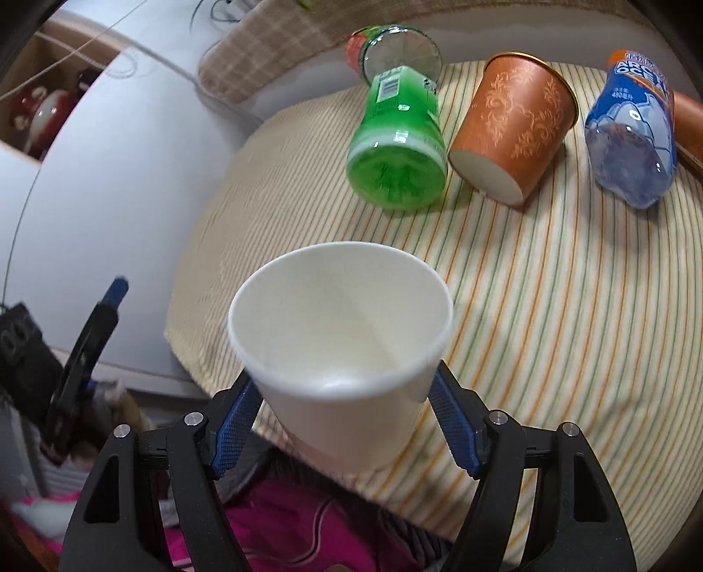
white paper cup (x, y): x=341, y=348
pixel of the green bottle: x=398, y=145
farther one between point x=416, y=108 and point x=391, y=262: Point x=416, y=108
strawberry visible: No
further back: point x=392, y=225 or point x=297, y=229: Point x=297, y=229
pixel of the orange paper cup: x=512, y=132
